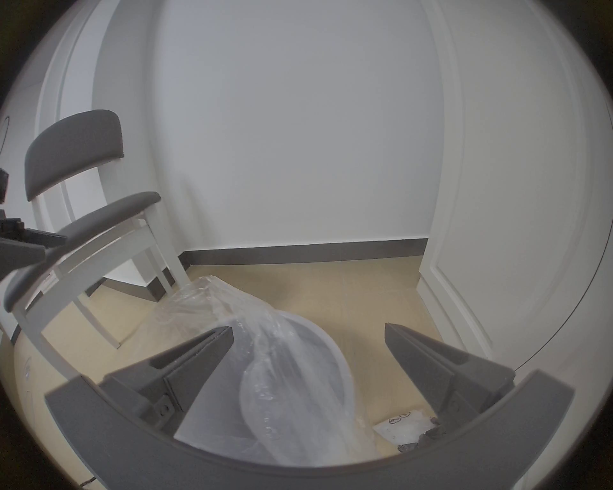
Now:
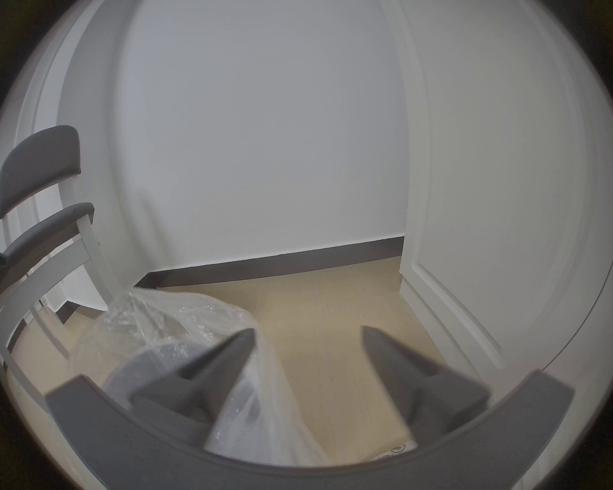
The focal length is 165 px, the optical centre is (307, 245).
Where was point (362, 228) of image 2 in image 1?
[389, 227]
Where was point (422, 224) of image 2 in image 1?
[444, 234]
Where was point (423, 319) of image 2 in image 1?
[434, 314]
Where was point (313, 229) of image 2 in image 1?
[345, 224]
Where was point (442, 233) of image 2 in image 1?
[459, 244]
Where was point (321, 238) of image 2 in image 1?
[351, 233]
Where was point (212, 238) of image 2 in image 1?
[252, 224]
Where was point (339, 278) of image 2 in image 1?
[364, 270]
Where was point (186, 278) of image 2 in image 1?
[221, 259]
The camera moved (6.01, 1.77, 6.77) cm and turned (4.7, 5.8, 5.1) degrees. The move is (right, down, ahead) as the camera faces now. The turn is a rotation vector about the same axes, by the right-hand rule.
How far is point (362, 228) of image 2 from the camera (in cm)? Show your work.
Match in image 1: (389, 227)
Lens distortion: small
Without the rotation = (389, 227) rotated by (-4.7, -5.8, -5.1) degrees = (367, 235)
Disparity in y = 235 − 228 = 7 px, too small to triangulate
Depth ≈ 60.3 cm
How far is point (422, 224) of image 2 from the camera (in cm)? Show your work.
Match in image 1: (444, 234)
Lens distortion: too large to triangulate
Depth ≈ 31.4 cm
